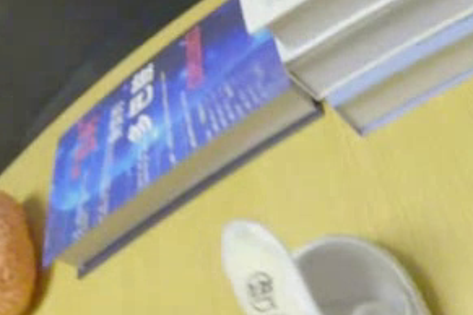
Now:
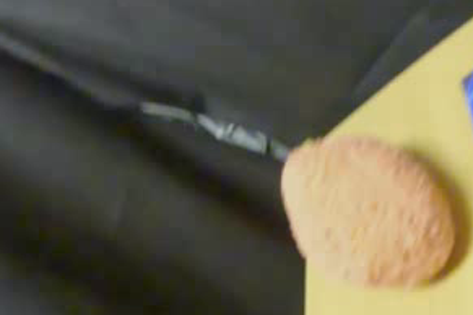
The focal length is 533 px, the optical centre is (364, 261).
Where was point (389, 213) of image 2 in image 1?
out of view
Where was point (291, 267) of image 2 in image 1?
out of view
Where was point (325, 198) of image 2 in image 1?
out of view
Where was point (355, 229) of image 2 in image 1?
out of view
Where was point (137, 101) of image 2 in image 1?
out of view
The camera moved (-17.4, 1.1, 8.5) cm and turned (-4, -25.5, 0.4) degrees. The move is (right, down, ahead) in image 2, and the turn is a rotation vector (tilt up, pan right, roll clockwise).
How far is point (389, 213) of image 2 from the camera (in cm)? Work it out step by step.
Same point in image 1: out of view, so can't triangulate
Depth ~ 41.3 cm
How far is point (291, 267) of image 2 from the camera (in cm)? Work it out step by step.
Same point in image 1: out of view, so can't triangulate
Depth ~ 77.0 cm
